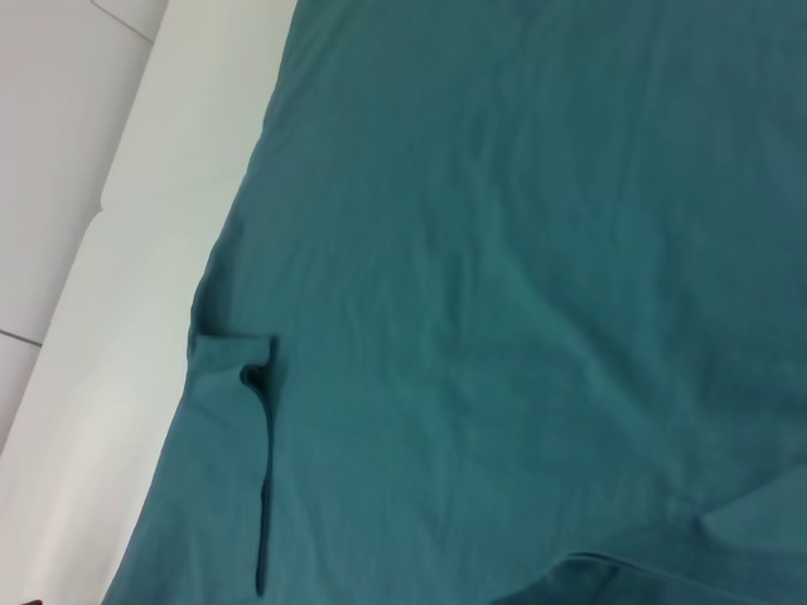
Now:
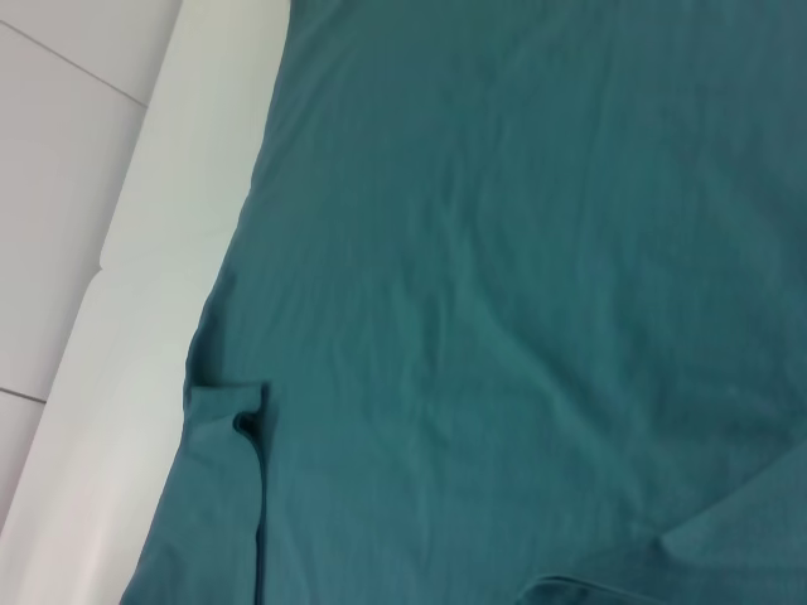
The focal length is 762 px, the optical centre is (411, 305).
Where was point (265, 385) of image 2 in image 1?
[274, 337]
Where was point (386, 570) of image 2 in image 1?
[400, 534]
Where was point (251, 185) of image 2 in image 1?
[263, 130]
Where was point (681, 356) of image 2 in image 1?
[731, 328]
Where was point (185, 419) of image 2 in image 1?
[189, 368]
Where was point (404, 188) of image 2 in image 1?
[429, 139]
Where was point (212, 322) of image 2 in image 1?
[219, 270]
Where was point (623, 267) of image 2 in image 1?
[670, 232]
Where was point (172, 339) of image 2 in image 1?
[175, 286]
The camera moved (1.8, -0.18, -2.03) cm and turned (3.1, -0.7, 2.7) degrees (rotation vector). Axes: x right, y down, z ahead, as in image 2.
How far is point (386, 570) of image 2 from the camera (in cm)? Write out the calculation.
Match in image 1: (400, 534)
Lens distortion: small
With the camera's turn undone = (400, 534) rotated by (-3.1, 0.7, -2.7) degrees = (421, 580)
Disparity in x = 421 - 386 = 35 px
Pixels from centre = 421 - 411 = 10 px
Depth = (focal length * move right - pixels from centre * move ahead) / disparity = (762 * 1.8 - 10 * (-2.03)) / 35 = (1371.6 - (-20.3)) / 35 = 1391.9 / 35 = 39.8 cm
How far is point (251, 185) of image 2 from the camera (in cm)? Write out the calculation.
Match in image 1: (263, 130)
Lens distortion: small
With the camera's turn undone = (263, 130) rotated by (-3.1, 0.7, -2.7) degrees = (267, 180)
Disparity in x = 267 - 251 = 16 px
Pixels from centre = 267 - 411 = -144 px
Depth = (focal length * move right - pixels from centre * move ahead) / disparity = (762 * 1.8 - (-144) * (-2.03)) / 16 = (1371.6 - 292.32) / 16 = 1079.28 / 16 = 67.5 cm
